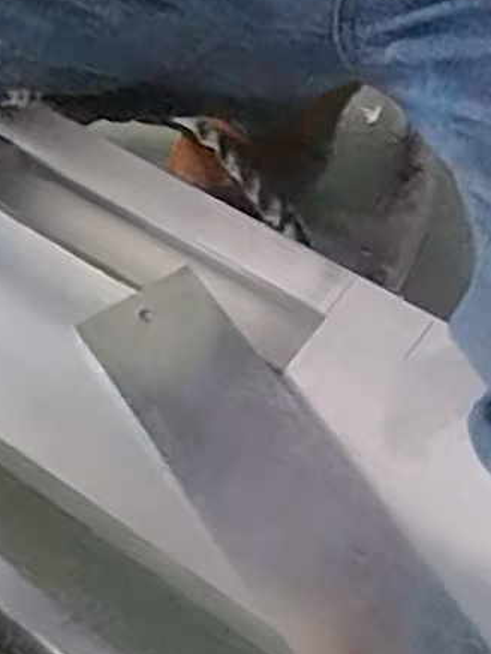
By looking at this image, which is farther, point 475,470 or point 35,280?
point 35,280

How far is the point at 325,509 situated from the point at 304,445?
29 mm

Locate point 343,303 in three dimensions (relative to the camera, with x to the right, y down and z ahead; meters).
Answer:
(0.043, -0.010, 0.412)

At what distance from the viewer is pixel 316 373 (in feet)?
1.289

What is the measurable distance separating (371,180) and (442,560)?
1.502 feet

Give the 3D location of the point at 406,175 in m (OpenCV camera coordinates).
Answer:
(0.124, -0.116, 0.731)

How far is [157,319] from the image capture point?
0.415 metres

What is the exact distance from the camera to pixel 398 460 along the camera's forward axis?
1.193 ft

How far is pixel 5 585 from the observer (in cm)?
26.6

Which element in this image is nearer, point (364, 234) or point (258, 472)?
point (258, 472)

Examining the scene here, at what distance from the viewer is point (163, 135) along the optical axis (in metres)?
0.749

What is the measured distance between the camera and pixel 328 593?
13.54 inches

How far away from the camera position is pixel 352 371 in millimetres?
391

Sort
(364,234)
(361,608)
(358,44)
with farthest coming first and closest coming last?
(364,234) → (358,44) → (361,608)

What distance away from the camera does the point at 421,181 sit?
72.6 cm

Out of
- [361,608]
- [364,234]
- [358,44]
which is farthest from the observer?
[364,234]

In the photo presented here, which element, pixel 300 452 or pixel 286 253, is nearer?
pixel 300 452

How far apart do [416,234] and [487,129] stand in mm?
413

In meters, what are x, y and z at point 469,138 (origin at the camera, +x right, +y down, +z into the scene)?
(0.072, -0.060, 0.302)

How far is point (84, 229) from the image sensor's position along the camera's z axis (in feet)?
1.398

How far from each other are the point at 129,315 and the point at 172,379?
39mm

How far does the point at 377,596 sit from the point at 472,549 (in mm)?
40

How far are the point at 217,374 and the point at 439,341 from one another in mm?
94
